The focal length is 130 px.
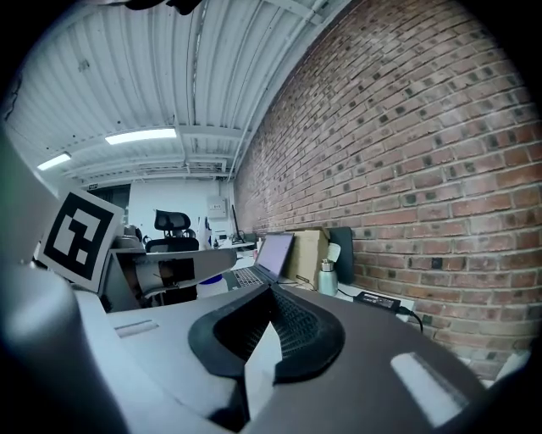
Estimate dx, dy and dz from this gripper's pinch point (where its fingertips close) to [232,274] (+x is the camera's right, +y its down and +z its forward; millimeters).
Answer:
(-233, 295, 624)

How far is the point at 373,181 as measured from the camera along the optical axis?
1.474 ft

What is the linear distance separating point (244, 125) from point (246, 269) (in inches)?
89.72

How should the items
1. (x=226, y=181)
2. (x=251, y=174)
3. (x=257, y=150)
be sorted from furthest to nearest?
(x=226, y=181), (x=251, y=174), (x=257, y=150)

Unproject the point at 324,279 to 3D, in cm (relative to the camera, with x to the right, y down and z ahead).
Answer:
(19.2, 22.3, 41.8)

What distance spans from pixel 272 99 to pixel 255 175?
1002 mm

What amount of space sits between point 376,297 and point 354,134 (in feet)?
2.23

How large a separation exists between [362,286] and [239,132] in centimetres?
256.4

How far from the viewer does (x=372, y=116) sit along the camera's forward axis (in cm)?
39.0

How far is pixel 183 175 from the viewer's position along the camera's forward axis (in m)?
2.66

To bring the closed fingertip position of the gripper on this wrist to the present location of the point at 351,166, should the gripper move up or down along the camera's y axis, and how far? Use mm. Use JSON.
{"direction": "up", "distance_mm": 299}

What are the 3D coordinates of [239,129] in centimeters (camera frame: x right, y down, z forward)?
(-58.1, -158.4, 199.7)

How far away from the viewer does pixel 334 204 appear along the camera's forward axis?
0.65 metres

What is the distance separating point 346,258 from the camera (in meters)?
0.45

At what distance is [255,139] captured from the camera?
1.74 m

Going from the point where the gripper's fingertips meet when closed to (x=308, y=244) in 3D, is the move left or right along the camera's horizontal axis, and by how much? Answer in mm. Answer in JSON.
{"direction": "right", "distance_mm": 167}

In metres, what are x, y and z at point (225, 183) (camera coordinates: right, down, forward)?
(-1.289, -0.954, 3.411)

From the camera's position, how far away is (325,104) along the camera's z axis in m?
0.60

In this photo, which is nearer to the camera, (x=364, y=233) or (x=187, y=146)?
(x=364, y=233)

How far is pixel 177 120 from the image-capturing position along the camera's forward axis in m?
1.26

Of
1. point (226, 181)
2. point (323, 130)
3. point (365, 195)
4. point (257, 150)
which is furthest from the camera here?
point (226, 181)

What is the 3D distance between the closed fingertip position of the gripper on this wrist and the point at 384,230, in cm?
55.7

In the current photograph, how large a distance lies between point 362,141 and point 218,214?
10.819ft

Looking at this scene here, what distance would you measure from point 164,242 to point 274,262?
0.73 m

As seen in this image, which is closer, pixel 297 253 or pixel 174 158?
pixel 297 253

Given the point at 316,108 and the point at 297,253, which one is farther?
the point at 316,108

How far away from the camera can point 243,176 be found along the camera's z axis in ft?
7.81
